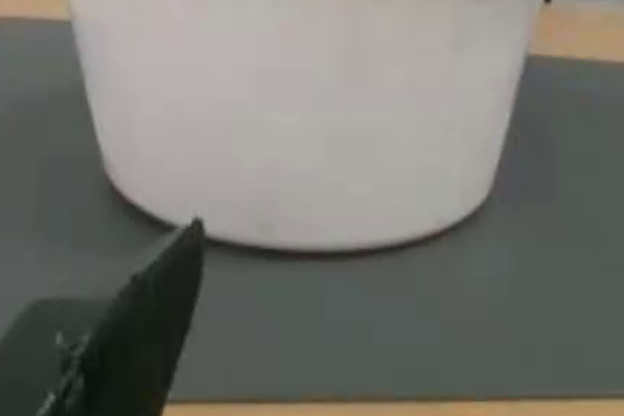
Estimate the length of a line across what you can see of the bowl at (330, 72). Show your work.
Actual size ≈ 18.5 cm
Edge pixels: (74, 46), (516, 91)
Size in the image = √((516 - 74)² + (91 - 46)²) = 444 px
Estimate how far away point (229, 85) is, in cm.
25.2
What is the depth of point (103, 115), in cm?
28.8
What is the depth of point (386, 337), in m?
0.255
